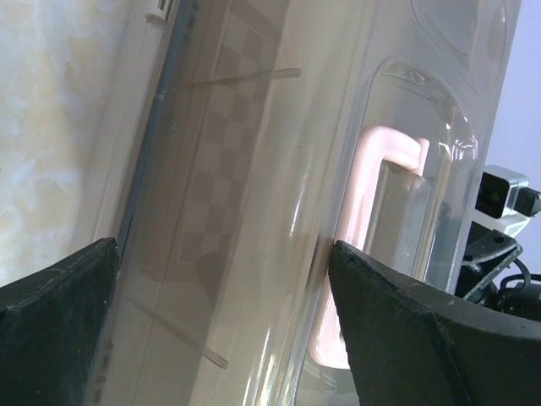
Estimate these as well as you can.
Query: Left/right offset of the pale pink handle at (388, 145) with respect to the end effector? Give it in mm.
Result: Right 77 millimetres
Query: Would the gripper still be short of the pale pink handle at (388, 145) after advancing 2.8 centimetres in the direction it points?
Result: Yes
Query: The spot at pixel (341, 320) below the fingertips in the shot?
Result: Yes
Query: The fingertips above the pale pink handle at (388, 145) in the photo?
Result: No
